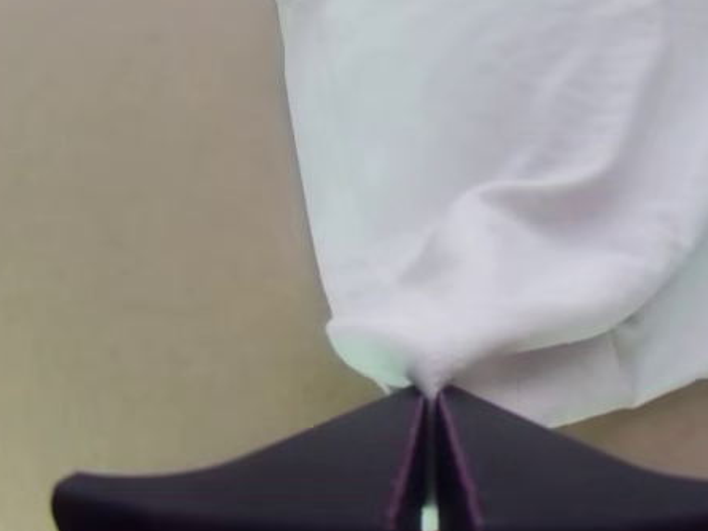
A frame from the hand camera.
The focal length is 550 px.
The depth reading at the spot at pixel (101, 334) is 10.1 inches.
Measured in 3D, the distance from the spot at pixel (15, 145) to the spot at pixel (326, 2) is 8.9 inches.
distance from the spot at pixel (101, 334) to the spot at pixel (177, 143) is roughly 4.5 inches
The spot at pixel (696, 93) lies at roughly 13.5 inches from the camera.
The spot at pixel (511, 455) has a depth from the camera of 2.4 inches.
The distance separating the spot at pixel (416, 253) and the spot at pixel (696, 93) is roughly 10.5 inches.
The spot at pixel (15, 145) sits 11.3 inches from the camera.
